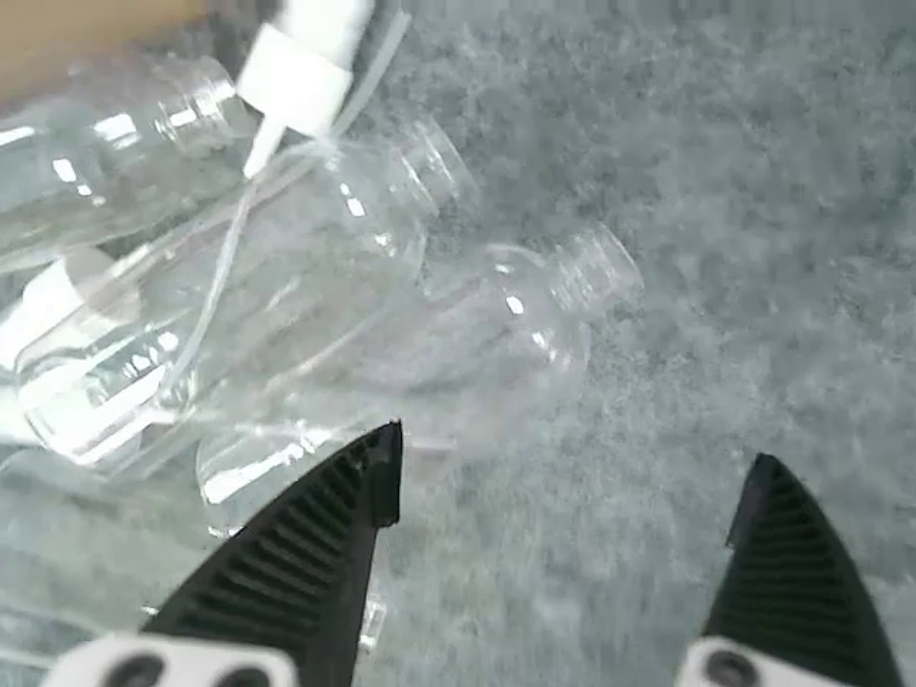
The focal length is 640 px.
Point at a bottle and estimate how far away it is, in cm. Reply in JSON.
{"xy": [484, 349], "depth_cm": 17.8}
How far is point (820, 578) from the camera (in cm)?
8.8
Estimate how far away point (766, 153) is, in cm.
15.8
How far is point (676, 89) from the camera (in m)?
0.157
